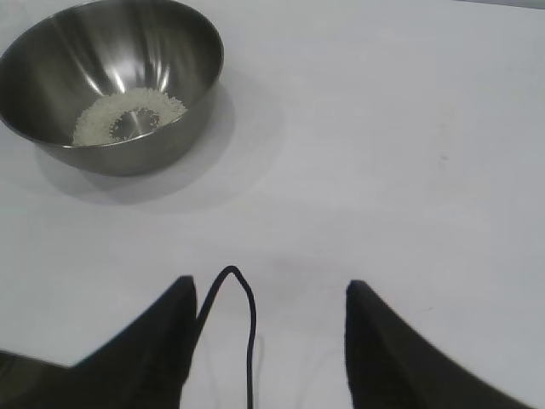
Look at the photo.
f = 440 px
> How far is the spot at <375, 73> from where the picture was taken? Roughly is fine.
46 centimetres or so.
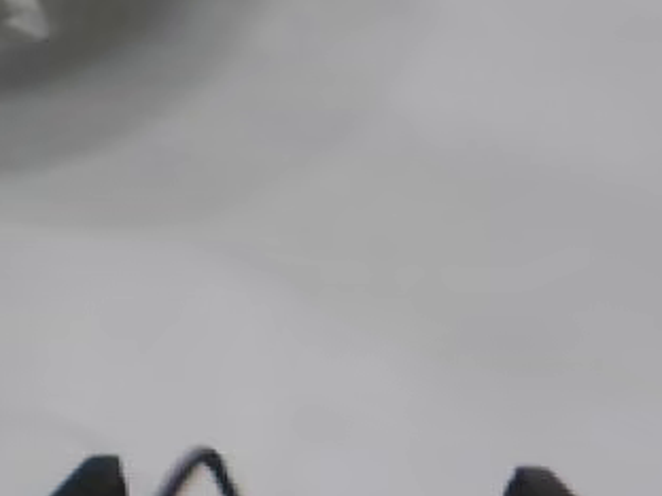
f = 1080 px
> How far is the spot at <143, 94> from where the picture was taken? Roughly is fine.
34 centimetres or so.
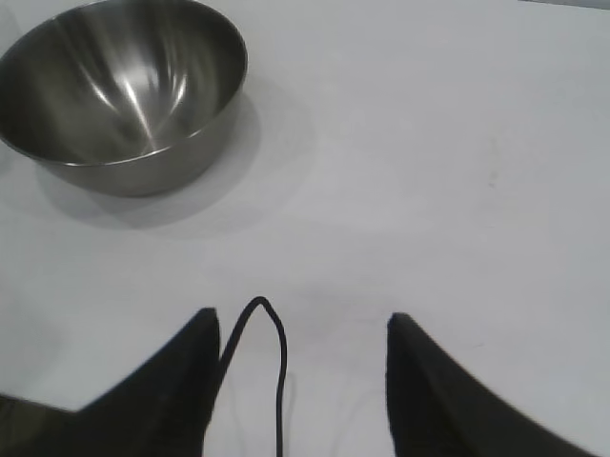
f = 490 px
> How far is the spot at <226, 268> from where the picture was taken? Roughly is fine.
35 centimetres or so.
